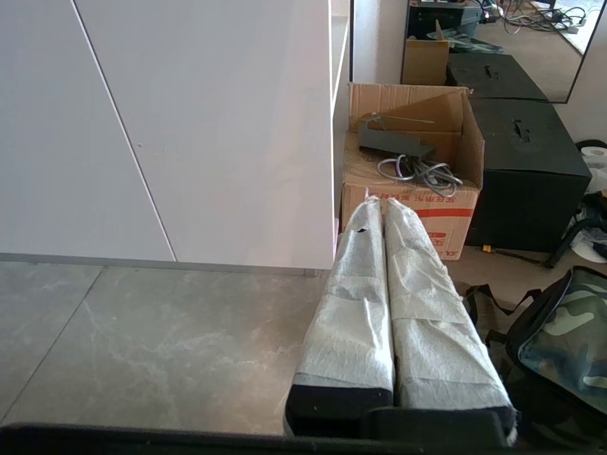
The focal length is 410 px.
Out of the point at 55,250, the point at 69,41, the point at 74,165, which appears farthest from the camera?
the point at 55,250

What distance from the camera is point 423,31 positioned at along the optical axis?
1.018 meters

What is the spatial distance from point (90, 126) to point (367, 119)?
0.593m

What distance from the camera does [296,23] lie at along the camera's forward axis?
0.517 meters

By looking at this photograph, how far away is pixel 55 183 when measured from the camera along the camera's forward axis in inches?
30.38

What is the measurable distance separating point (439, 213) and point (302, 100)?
17.19 inches

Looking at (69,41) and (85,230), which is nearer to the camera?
(69,41)

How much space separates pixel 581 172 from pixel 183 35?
805 mm

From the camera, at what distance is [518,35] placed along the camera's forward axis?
0.980 metres

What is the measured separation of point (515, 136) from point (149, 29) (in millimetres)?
807

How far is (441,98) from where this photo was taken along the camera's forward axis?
3.071 feet

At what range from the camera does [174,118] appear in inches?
25.31

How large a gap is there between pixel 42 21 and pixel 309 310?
669 millimetres

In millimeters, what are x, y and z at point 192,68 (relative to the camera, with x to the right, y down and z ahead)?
(-149, -220, 581)

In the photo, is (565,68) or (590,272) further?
(565,68)

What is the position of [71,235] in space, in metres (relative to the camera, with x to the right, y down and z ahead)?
(-0.466, 0.017, 0.875)

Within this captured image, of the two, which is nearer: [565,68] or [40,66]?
[40,66]

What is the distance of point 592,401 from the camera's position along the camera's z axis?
1.757ft

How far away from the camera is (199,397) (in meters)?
0.762

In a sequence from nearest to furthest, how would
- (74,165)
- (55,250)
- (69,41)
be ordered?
(69,41), (74,165), (55,250)

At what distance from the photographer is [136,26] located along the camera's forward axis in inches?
21.76

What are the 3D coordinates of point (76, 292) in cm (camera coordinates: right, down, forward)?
(-51.1, 15.0, 97.8)

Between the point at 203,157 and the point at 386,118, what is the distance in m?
0.503
